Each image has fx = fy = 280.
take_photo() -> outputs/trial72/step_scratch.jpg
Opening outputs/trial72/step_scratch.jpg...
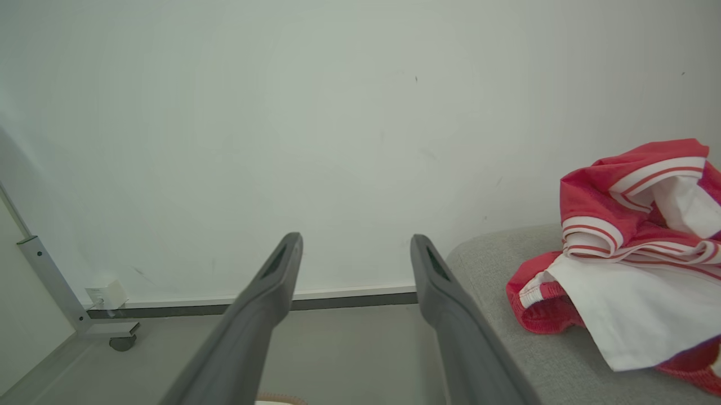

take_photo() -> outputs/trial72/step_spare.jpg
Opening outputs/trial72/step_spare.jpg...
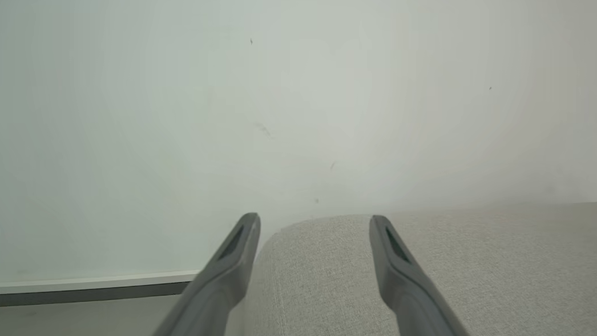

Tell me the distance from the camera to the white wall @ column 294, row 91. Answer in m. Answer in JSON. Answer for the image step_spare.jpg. {"value_m": 0.591}
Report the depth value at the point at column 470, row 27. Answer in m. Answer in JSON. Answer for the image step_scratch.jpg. {"value_m": 0.518}
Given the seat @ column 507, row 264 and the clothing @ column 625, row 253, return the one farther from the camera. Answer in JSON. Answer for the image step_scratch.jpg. {"value": "seat"}
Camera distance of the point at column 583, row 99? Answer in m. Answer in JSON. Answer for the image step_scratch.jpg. {"value_m": 0.550}
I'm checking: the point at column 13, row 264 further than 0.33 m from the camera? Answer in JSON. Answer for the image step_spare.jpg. {"value": true}
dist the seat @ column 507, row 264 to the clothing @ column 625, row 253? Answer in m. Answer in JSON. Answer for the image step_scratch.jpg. {"value_m": 0.136}
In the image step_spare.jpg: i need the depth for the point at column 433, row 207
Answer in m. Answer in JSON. {"value_m": 0.741}
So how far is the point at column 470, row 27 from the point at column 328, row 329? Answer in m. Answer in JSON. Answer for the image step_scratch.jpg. {"value_m": 0.787}
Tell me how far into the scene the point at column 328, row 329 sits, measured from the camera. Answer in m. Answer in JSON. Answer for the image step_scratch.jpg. {"value_m": 0.781}
